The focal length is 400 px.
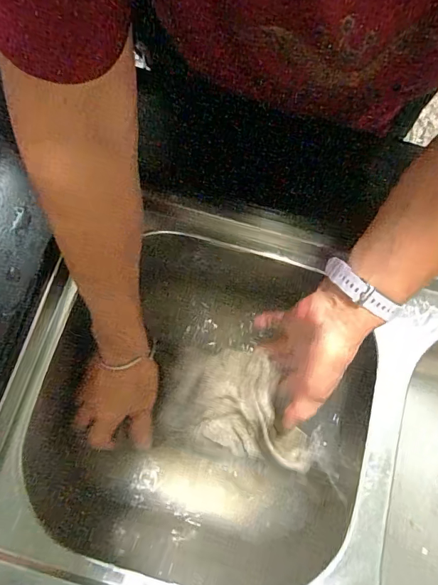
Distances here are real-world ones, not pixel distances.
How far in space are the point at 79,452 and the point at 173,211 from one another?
0.287 meters

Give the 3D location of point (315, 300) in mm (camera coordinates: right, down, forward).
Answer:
(87, 7, 359)

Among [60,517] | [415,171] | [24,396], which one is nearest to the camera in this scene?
[415,171]

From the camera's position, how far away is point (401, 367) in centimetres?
39.2

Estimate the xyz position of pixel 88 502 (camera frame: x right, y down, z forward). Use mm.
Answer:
(-136, 219, 412)

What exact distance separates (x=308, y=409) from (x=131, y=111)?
0.291m

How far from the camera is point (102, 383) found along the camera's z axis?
1.408ft

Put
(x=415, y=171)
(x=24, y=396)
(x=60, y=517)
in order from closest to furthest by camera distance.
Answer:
(x=415, y=171) < (x=24, y=396) < (x=60, y=517)

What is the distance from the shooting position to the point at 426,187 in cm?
29.5

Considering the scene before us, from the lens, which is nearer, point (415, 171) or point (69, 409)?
point (415, 171)

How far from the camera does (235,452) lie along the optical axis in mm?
463

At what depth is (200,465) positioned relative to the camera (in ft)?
1.510

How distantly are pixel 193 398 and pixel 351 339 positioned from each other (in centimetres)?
20.8

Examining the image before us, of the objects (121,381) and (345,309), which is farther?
(121,381)

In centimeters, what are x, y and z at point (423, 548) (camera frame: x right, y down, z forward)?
(26.5, 33.1, 51.3)

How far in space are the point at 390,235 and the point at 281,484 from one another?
30.8 cm

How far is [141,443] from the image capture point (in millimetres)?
435

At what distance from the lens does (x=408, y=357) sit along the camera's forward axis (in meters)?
0.395

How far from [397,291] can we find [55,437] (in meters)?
0.362

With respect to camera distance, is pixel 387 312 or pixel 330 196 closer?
pixel 387 312

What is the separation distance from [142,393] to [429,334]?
11.96 inches

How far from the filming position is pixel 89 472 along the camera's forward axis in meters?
0.424

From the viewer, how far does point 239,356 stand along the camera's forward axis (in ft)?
1.503
